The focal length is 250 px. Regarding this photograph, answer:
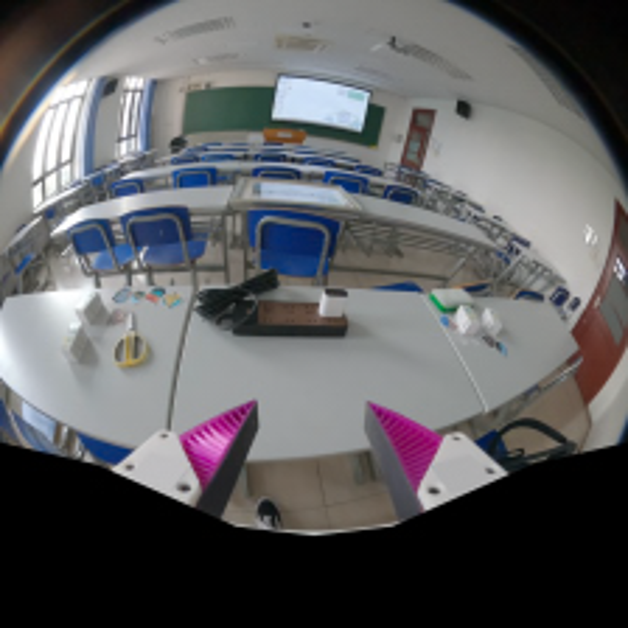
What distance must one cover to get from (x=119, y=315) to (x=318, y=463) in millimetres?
1010

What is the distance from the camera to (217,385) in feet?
1.219

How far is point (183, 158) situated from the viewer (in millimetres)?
2034

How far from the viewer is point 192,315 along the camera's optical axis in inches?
18.66

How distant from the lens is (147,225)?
86.5cm

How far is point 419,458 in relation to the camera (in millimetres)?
82

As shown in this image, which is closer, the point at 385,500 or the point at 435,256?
the point at 385,500

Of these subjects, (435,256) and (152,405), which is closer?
(152,405)

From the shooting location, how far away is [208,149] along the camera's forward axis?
8.959 ft

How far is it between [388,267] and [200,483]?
2.489 m

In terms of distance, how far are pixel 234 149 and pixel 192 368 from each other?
336.2 centimetres

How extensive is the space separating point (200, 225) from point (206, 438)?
1.666m

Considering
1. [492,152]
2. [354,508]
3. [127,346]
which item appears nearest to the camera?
[127,346]

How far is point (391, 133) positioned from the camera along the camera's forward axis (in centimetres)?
545.7

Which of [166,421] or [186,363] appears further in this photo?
[186,363]

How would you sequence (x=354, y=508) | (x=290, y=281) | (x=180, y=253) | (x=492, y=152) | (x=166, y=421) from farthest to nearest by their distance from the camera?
(x=492, y=152) → (x=290, y=281) → (x=180, y=253) → (x=354, y=508) → (x=166, y=421)

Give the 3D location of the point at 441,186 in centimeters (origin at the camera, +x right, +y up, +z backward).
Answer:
(247.8, 246.8, -383.8)

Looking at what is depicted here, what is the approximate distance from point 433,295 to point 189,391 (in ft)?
2.143

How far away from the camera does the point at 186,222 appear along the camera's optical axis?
0.925 meters

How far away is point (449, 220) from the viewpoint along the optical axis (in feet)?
5.031

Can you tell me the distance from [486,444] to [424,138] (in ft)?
22.475

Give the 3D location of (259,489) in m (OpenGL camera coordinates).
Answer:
(-0.242, -0.775, -0.851)

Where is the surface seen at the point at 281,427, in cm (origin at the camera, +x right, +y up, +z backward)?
(-4.9, -17.3, -34.0)
